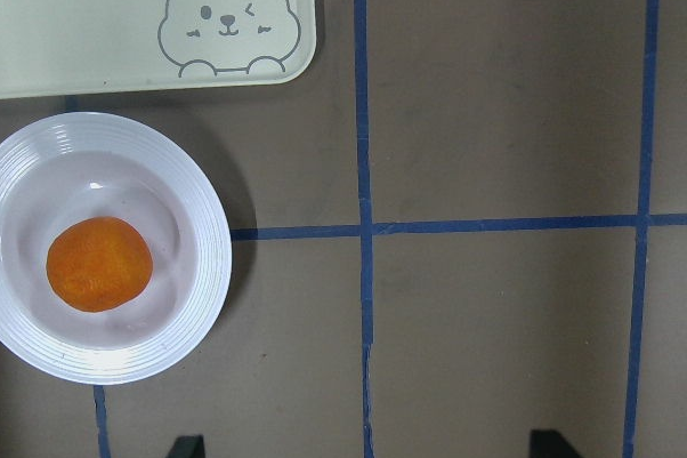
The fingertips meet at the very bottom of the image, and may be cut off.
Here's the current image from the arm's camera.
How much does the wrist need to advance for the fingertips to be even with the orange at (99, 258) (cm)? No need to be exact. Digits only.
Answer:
24
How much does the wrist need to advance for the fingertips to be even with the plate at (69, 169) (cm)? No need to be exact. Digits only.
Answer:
28
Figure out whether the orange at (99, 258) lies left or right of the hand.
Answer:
left
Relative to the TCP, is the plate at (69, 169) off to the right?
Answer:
nope
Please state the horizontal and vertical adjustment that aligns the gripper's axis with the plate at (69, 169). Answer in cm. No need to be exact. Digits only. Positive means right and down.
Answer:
(-22, -9)
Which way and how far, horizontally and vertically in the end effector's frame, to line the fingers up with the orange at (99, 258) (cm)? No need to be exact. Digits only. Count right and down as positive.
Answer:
(-18, -3)
